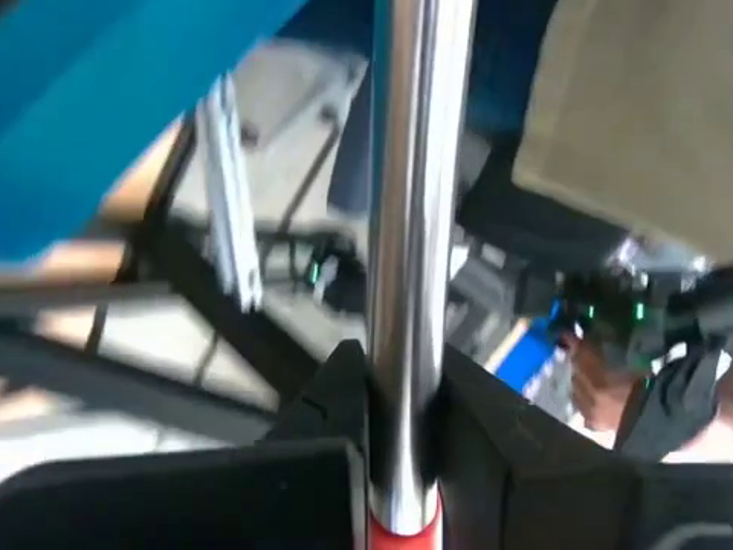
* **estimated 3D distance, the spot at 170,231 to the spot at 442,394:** 11 inches.
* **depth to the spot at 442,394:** 3 inches.
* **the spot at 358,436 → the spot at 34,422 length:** 16 inches.
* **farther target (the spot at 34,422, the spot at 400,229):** The spot at 34,422.
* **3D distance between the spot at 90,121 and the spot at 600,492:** 10 inches.
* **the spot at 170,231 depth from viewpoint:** 13 inches.
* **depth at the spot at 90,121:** 9 inches.
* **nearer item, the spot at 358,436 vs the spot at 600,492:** The spot at 600,492.
